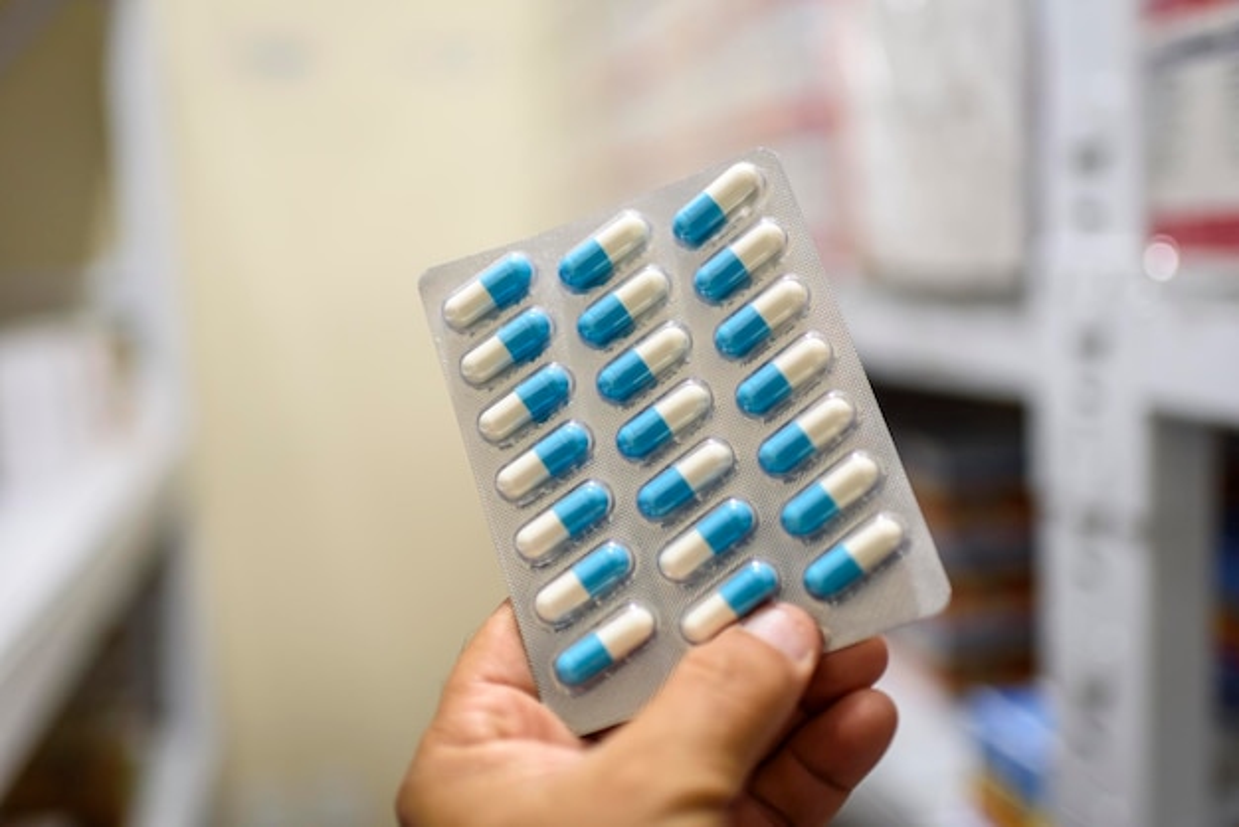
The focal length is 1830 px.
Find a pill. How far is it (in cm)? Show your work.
Position in the image: (854, 556)
Endpoints: (808, 590), (897, 523)
Size in the image = √((897 - 808)² + (590 - 523)²) = 111 px
Real size ≈ 2.5 cm
Distance = focal length × real size / size in the image = 1830 × 2.5 / 111 = 41.2 cm
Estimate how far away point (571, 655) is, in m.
0.420
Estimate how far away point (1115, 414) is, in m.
0.531
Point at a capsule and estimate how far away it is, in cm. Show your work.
Position in the image: (604, 645)
Endpoints: (559, 677), (652, 614)
Size in the image = √((652 - 559)² + (677 - 614)²) = 112 px
Real size ≈ 2.6 cm
Distance = focal length × real size / size in the image = 1830 × 2.6 / 112 = 42.5 cm
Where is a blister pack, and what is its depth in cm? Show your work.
Position in the image: (673, 436)
Endpoints: (590, 218), (741, 614)
Size in the image = √((741 - 590)² + (614 - 218)²) = 424 px
Real size ≈ 9.8 cm
Distance = focal length × real size / size in the image = 1830 × 9.8 / 424 = 42.3 cm
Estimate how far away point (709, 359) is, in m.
0.427
